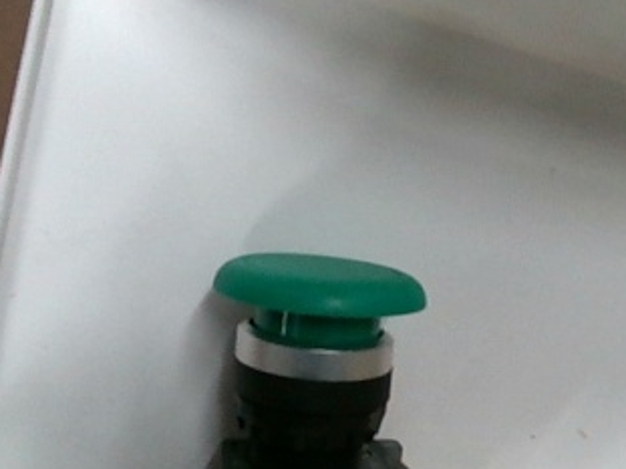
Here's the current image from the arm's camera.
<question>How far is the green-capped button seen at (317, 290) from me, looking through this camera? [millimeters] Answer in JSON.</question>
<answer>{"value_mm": 130}</answer>
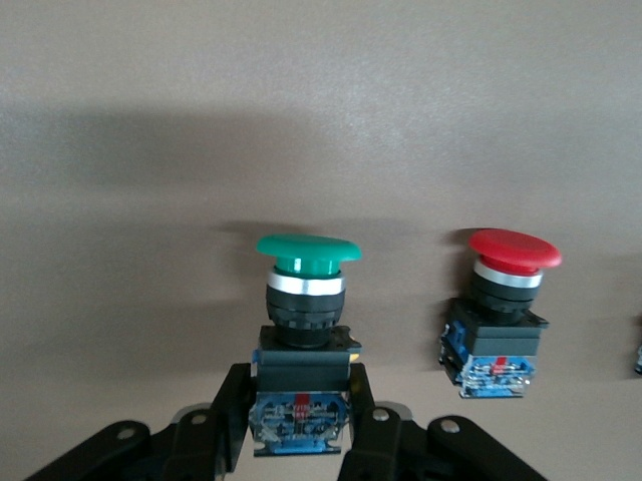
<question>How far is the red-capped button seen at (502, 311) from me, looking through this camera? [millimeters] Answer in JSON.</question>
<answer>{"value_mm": 170}</answer>
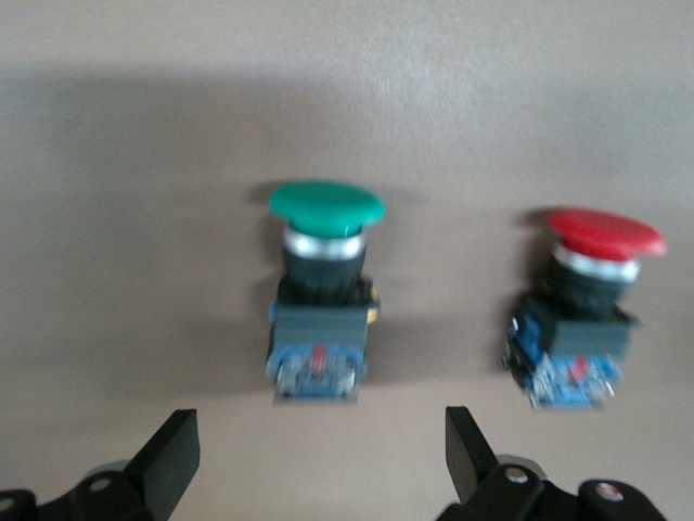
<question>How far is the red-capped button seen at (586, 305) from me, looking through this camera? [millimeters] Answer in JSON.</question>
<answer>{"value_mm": 155}</answer>
